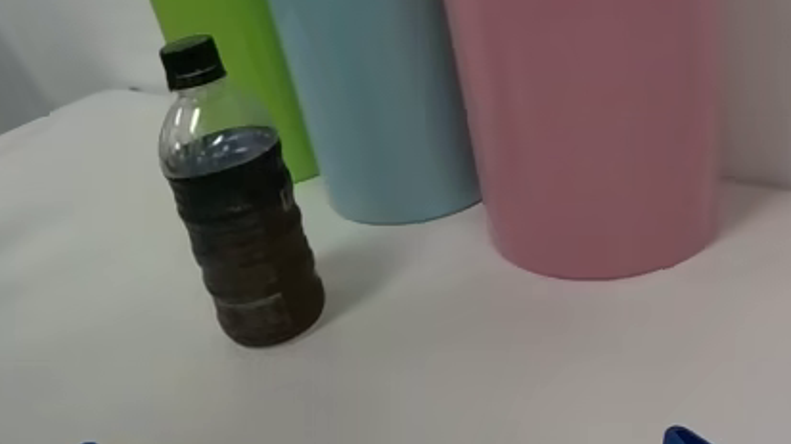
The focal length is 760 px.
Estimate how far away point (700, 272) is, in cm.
43.6
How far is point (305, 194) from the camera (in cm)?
64.3
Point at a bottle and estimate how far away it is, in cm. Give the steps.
Location: (234, 194)
Edges: (178, 40), (289, 338)
Apparent size = √((289 − 178)² + (338 − 40)²) = 318 px
True size ≈ 18.3 cm
Distance = focal length × true size / apparent size = 760 × 18.3 / 318 = 43.7 cm
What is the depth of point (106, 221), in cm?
68.3
